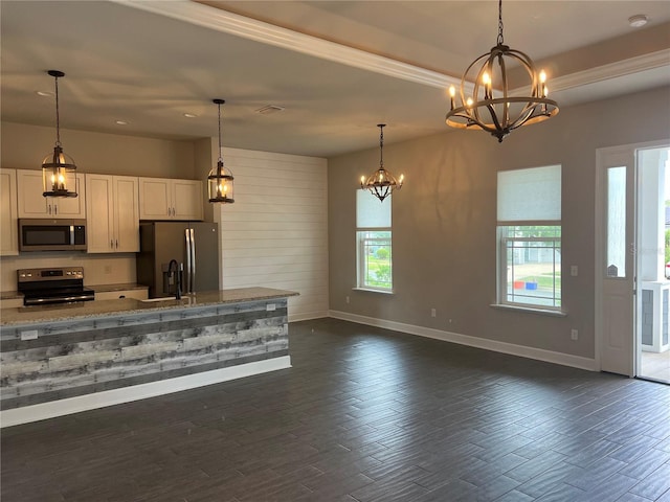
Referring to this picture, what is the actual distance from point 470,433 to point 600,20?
3.52 meters

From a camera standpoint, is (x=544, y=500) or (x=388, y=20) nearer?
(x=544, y=500)

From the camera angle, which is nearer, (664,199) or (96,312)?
(96,312)

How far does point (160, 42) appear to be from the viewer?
11.9ft

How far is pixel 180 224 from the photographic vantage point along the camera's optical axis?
658cm

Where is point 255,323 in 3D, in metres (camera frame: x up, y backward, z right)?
(-0.83, -5.43, -0.90)

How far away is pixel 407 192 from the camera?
24.8 ft

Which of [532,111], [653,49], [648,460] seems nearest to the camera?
[532,111]

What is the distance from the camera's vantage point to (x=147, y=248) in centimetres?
655

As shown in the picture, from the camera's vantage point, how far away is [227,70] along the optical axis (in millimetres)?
4238

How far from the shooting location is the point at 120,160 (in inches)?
271

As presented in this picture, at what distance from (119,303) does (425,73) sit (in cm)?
375

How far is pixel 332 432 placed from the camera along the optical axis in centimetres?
381

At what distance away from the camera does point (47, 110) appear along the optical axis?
18.0ft

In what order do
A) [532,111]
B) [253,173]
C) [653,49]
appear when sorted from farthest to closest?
[253,173], [653,49], [532,111]

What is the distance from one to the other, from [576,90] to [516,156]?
51.8 inches

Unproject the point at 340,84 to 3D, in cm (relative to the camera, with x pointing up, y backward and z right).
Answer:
(163, -466, 6)

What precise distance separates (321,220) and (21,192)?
4878 millimetres

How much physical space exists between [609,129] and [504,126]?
128 inches

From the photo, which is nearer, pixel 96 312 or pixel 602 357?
pixel 96 312

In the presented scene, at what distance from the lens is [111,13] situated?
124 inches

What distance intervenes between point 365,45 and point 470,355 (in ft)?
13.1

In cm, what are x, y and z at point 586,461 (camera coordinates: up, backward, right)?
(-144, -328, 172)
